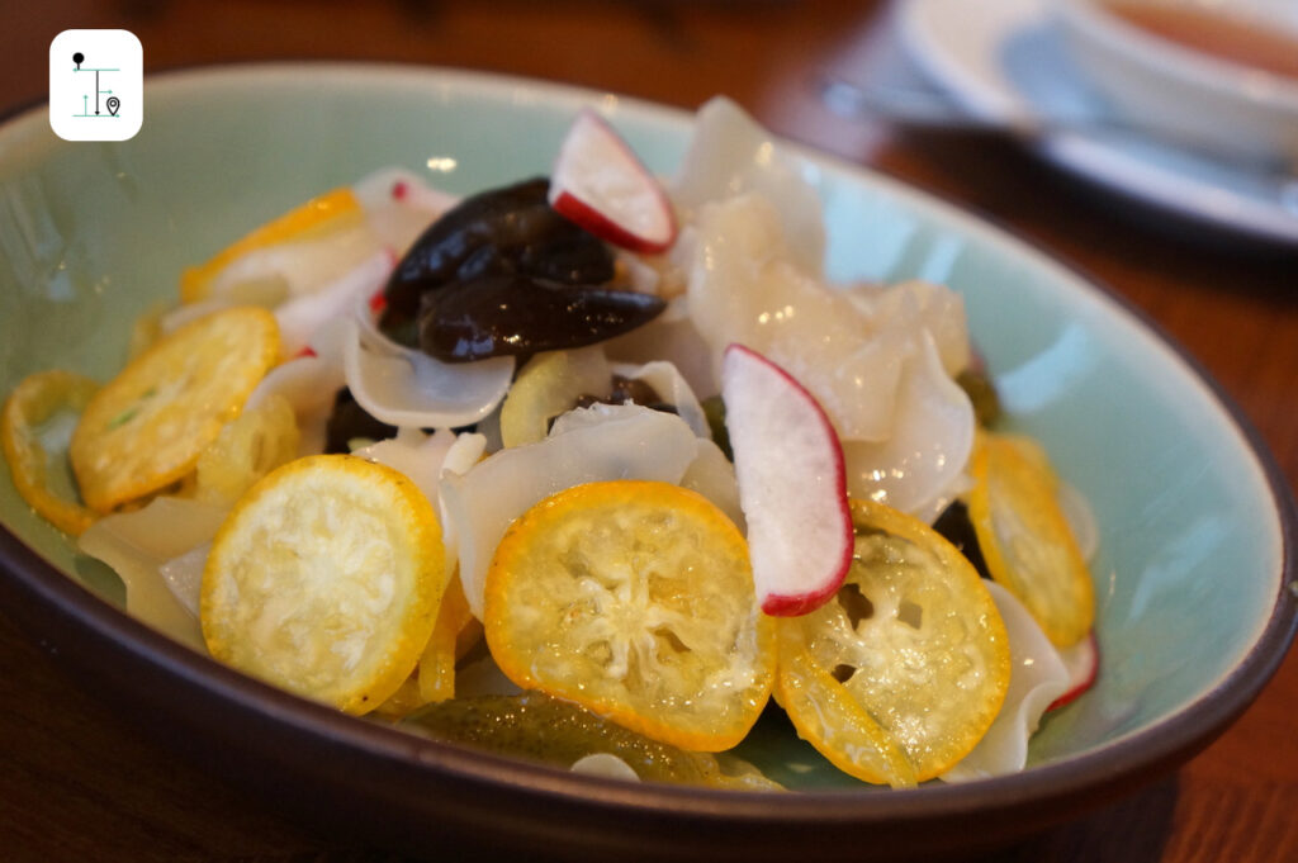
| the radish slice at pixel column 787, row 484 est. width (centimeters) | 1.1 |
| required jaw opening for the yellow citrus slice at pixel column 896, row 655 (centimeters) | 2.7 |
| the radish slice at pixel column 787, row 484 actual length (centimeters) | 2.7 |
